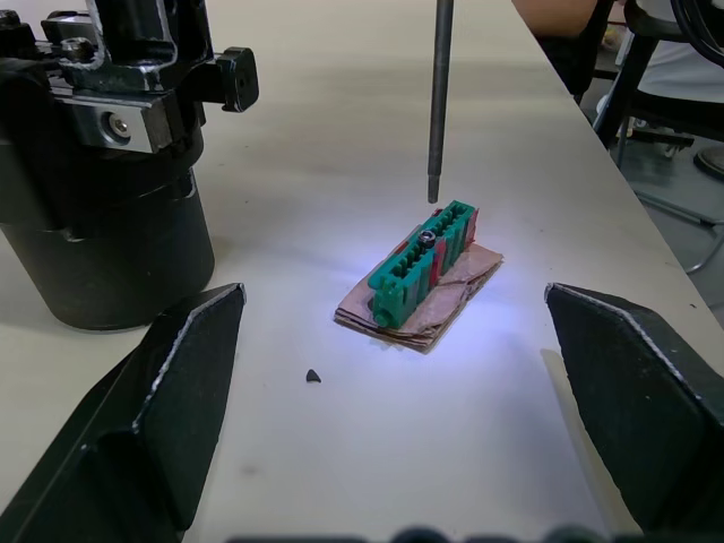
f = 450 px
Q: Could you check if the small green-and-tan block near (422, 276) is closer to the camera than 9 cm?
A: No.
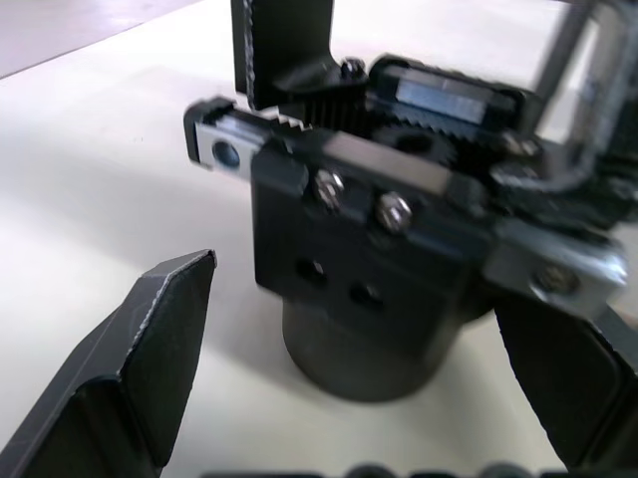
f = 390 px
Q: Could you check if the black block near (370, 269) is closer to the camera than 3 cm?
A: No.
